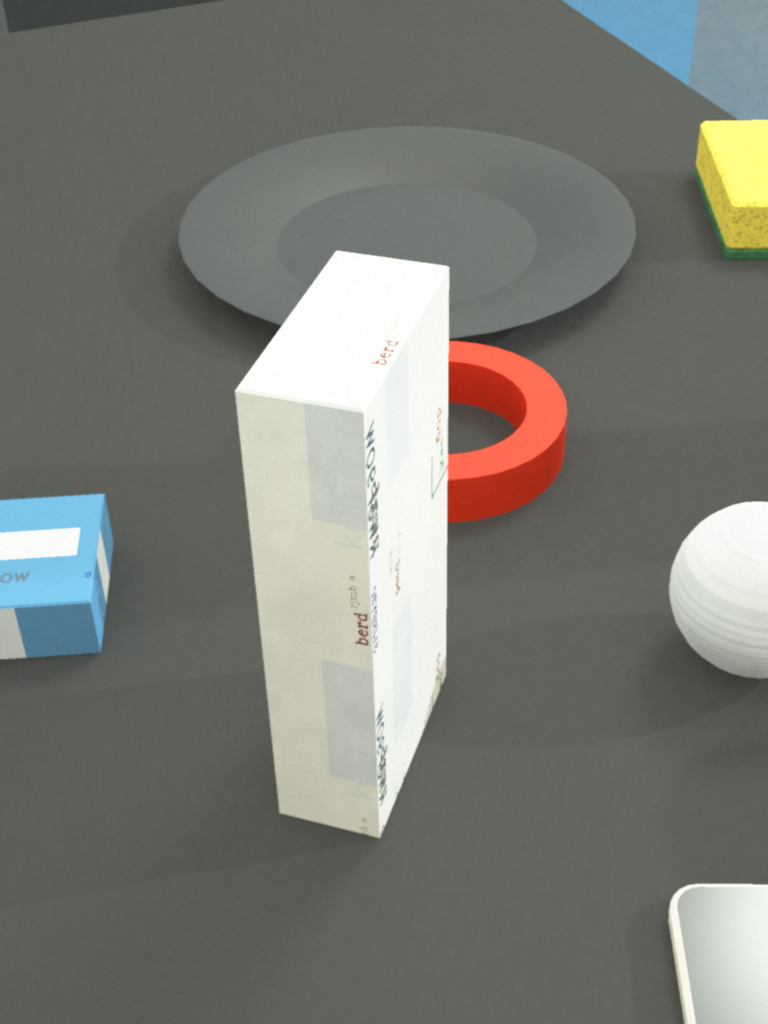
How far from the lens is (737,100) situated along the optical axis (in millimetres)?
2046

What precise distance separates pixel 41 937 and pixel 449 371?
33.8 cm

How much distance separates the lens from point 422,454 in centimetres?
44.7

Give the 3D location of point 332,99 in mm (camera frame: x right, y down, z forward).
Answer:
(-36, -291, 993)

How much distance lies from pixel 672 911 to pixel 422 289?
0.704ft

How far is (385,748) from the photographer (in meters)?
0.471

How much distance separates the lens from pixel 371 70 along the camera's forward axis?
1034 mm

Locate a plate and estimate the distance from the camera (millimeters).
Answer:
(414, 206), 853 millimeters

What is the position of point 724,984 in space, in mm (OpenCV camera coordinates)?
(105, 145, 432)

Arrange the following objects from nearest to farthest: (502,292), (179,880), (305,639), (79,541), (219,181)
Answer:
(305,639) < (179,880) < (79,541) < (502,292) < (219,181)

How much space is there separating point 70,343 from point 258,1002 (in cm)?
41.1

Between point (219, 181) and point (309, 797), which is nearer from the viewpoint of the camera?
point (309, 797)

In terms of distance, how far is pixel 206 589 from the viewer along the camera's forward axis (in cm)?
59.2

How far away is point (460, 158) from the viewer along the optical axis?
34.94 inches

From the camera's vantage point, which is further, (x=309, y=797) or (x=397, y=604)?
(x=309, y=797)

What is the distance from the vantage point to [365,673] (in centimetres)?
43.8

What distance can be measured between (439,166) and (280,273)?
0.157 meters

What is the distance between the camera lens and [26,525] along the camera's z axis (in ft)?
1.910
